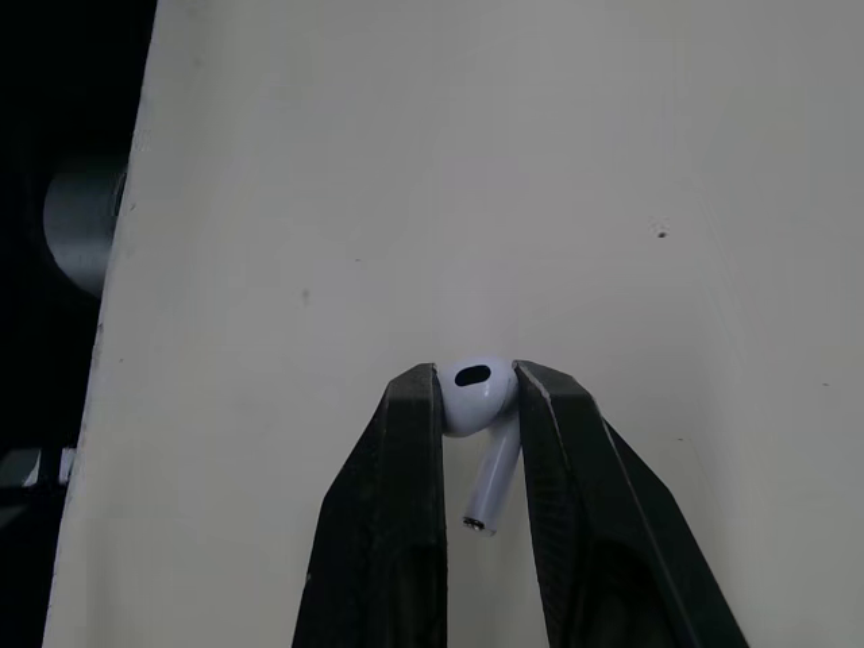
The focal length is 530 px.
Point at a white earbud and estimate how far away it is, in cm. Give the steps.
Pixel: (474, 411)
Edge pixels: (475, 357), (497, 525)
Size in the image = sqrt((497 - 475)**2 + (525 - 357)**2) = 169 px
Actual size ~ 3.1 cm
Distance = focal length * actual size / size in the image = 530 * 3.1 / 169 = 9.7 cm
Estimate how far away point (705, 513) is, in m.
0.116
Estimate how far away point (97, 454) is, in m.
0.131
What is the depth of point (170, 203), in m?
0.144
